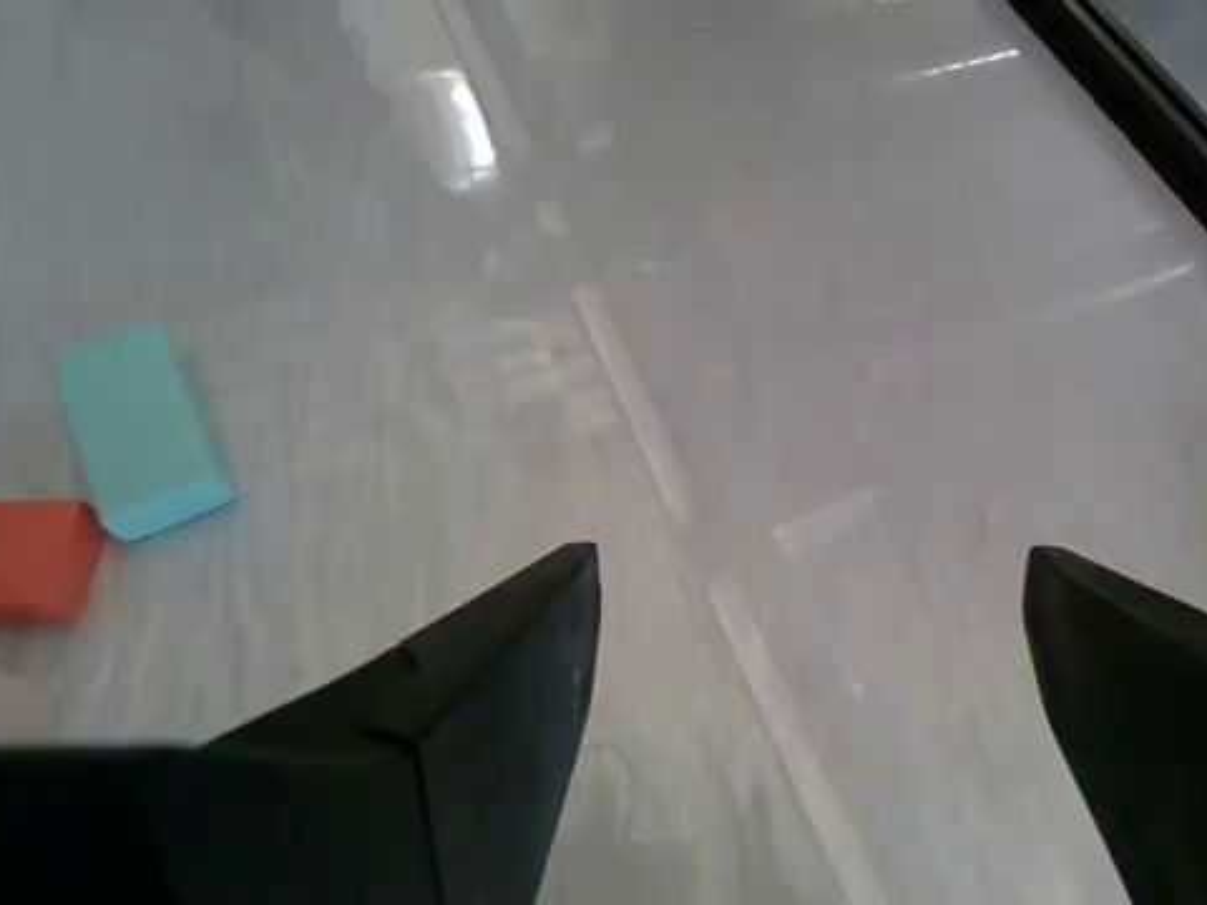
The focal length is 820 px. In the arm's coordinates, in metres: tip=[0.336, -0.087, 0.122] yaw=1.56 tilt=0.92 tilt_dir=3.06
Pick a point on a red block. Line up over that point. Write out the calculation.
Red block: pixel (1, 559)
Spot straight below the gripper: (727, 770)
Offset right in the image ~ -0.188 m
Offset up in the image ~ 0.044 m
Image right, in the arm's axes = (cos(yaw), sin(yaw)) = (cos(1.56), sin(1.56)) = (0.011, 1.000)
Image up, in the arm's axes = (-sin(yaw), cos(yaw)) = (-1.000, 0.011)
Move = offset right * image right + offset up * image up = -0.188 * (0.011, 1.000) + 0.044 * (-1.000, 0.011) = (-0.046, -0.188) m
New position = tip + move = (0.336, -0.087) + (-0.046, -0.188) = (0.290, -0.275) m
Length of the move = sqrt((-0.046)**2 + (-0.188)**2) = 0.194 m
Lined up to begin with (within 0.02 m)? 0.194 >= 0.02, so no
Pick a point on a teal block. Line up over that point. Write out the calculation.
Teal block: pixel (144, 431)
Spot straight below the gripper: (727, 770)
Offset right in the image ~ -0.167 m
Offset up in the image ~ 0.083 m
Image right, in the arm's axes = (cos(yaw), sin(yaw)) = (cos(1.56), sin(1.56)) = (0.011, 1.000)
Image up, in the arm's axes = (-sin(yaw), cos(yaw)) = (-1.000, 0.011)
Move = offset right * image right + offset up * image up = -0.167 * (0.011, 1.000) + 0.083 * (-1.000, 0.011) = (-0.085, -0.166) m
New position = tip + move = (0.336, -0.087) + (-0.085, -0.166) = (0.251, -0.253) m
Length of the move = sqrt((-0.085)**2 + (-0.166)**2) = 0.186 m
Lined up to begin with (within 0.02 m)? 0.186 >= 0.02, so no
